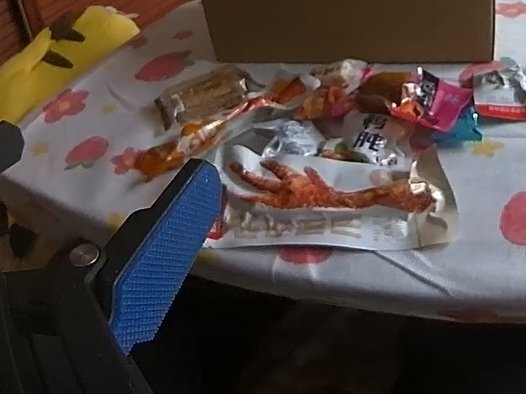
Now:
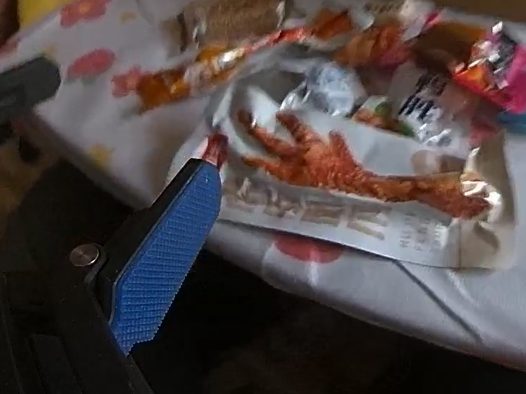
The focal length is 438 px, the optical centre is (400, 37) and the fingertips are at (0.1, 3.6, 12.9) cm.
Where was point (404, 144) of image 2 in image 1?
[362, 168]
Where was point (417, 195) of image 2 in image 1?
[378, 200]
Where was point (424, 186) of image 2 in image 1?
[381, 192]
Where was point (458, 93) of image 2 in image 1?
[396, 125]
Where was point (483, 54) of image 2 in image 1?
[411, 92]
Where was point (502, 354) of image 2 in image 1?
[470, 304]
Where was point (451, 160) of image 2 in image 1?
[399, 173]
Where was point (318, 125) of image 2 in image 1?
[294, 164]
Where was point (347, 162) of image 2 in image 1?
[322, 187]
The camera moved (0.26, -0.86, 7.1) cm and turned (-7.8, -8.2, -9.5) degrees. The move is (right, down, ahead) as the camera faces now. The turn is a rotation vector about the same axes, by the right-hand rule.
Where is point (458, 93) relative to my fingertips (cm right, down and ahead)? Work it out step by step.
Match in image 1: (396, 125)
Lens distortion: small
Corrected for the turn = (396, 125) rotated by (7.8, 8.2, 9.5) degrees = (449, 68)
Shift in y = 68 − 93 = -25 px
Pixels from centre = 68 − 37 = 31 px
Depth = (focal length × move down − pixels from centre × move ahead) / shift = (438 × (-0.86) − 31 × 7.1) / (-25) = (-376.68 − 220.1) / (-25) = -596.78 / (-25) = 23.9 cm
Right of the camera = (x − centre x) × depth / focal length = (458 − 400) × 23.9 / 438 = 3.2 cm
Down from the camera = (y − centre y) × depth / focal length = (93 − 37) × 23.9 / 438 = 3.1 cm
From the fingertips = (right, down, depth) − fingertips = (3.2, 3.1, 23.9) − (0.1, 3.6, 12.9) = (3.1, -0.5, 11.0) cm
Between the fingers? no
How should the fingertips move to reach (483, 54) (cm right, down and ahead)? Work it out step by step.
Match in image 1: (411, 92)
Lens distortion: small
Corrected for the turn = (411, 92) rotated by (7.8, 8.2, 9.5) degrees = (469, 39)
Shift in y = 39 − 54 = -15 px
Pixels from centre = 39 − 37 = 2 px
Depth = (focal length × move down − pixels from centre × move ahead) / shift = (438 × (-0.86) − 2 × 7.1) / (-15) = (-376.68 − 14.2) / (-15) = -390.88 / (-15) = 26.1 cm
Right of the camera = (x − centre x) × depth / focal length = (483 − 400) × 26.1 / 438 = 4.9 cm
Down from the camera = (y − centre y) × depth / focal length = (54 − 37) × 26.1 / 438 = 1.0 cm
From the fingertips = (right, down, depth) − fingertips = (4.9, 1.0, 26.1) − (0.1, 3.6, 12.9) = (4.8, -2.6, 13.2) cm
Between the fingers? no
